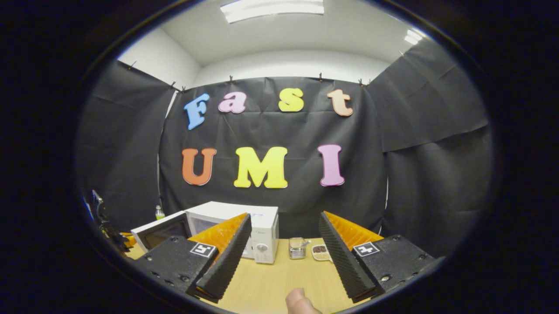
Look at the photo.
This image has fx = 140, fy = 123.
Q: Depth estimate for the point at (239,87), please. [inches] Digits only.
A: 40.9
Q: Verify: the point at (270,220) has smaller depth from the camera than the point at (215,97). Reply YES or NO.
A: YES
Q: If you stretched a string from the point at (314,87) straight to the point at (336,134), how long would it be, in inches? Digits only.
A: 19.6
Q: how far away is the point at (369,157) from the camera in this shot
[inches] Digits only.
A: 34.7
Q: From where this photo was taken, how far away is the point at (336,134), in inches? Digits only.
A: 37.0
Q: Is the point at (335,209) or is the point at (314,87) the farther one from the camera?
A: point at (314,87)
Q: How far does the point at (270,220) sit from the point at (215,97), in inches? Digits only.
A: 46.1
